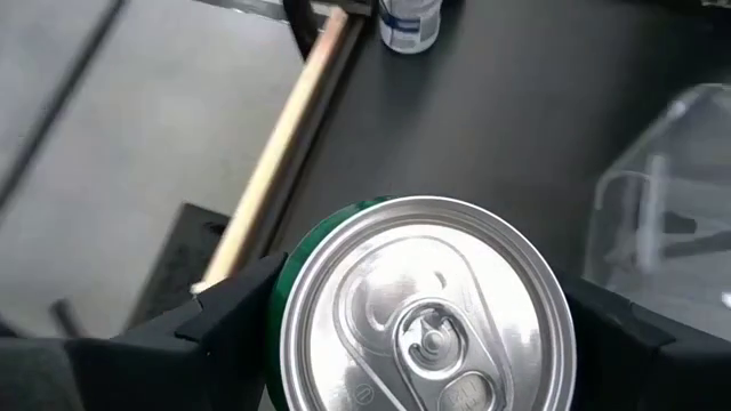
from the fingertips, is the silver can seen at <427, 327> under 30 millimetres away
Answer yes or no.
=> No
